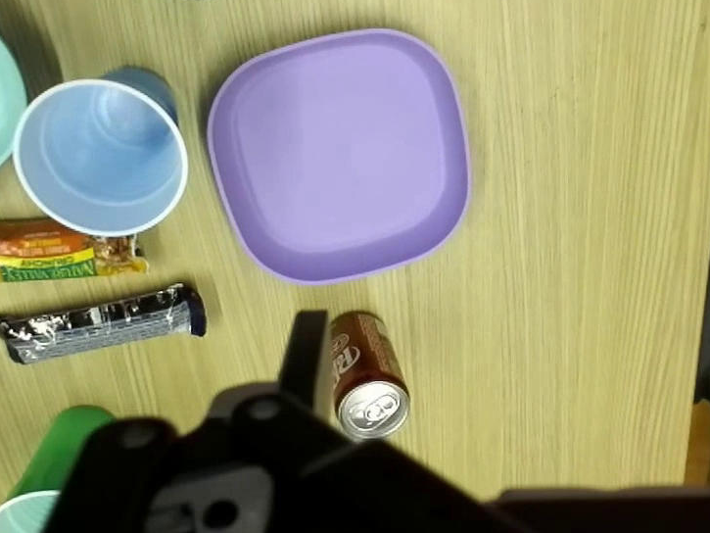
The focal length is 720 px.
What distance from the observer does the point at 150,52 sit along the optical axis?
1.632ft

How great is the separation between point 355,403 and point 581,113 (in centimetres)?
28.5

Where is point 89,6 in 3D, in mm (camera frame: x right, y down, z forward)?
(-174, -171, 480)

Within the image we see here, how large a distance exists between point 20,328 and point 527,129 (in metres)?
0.420

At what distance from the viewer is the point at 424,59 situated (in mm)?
510

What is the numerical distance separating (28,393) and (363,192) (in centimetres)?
32.3

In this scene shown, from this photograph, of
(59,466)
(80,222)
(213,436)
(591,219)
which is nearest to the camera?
(213,436)

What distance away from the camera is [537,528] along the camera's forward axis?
0.091 meters

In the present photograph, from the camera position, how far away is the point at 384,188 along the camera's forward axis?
0.564 m

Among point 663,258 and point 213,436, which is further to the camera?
point 663,258

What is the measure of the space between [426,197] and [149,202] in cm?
22.5

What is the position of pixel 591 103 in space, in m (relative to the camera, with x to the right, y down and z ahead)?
(0.185, -0.128, 0.553)

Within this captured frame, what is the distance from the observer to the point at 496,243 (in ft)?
1.967

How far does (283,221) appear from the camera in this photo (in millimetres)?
567

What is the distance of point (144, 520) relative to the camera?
0.095 m

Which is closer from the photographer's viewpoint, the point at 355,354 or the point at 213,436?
the point at 213,436

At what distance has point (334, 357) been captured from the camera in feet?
1.886
